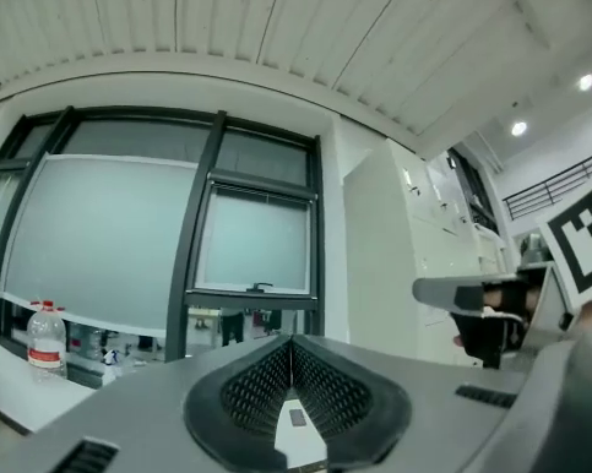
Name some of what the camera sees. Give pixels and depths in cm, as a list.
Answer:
- grey screen (255, 243): 126.2 cm

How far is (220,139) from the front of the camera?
136.0 cm

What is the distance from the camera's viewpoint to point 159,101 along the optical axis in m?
1.198

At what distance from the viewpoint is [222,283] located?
1097mm

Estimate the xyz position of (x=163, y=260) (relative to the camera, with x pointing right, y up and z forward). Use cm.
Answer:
(-80.7, -13.7, 97.6)

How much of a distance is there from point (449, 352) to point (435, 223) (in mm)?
603

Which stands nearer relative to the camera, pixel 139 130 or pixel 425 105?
pixel 139 130

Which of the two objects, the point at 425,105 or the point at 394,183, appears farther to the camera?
the point at 425,105

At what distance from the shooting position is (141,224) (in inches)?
38.76

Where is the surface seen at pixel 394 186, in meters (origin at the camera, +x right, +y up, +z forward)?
(0.445, 0.230, 0.785)

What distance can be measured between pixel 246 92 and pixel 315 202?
1067mm

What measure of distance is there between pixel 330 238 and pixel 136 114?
6.602 feet

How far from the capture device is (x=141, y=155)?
1.180 m

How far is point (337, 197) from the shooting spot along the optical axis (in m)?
1.253

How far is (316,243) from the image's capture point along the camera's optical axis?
1336mm

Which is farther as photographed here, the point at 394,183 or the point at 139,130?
the point at 139,130

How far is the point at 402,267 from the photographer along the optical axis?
2.218ft

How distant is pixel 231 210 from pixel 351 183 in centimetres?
82.8
